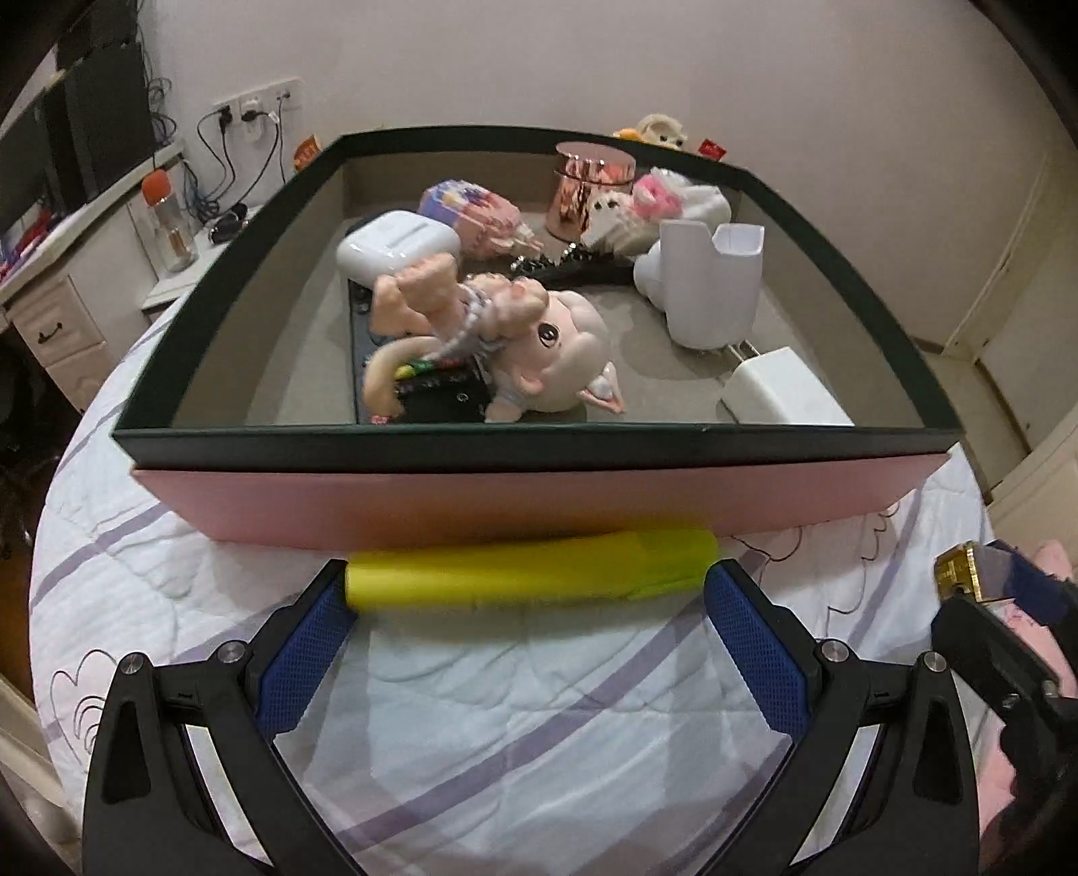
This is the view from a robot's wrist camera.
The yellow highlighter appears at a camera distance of 0.10 m.
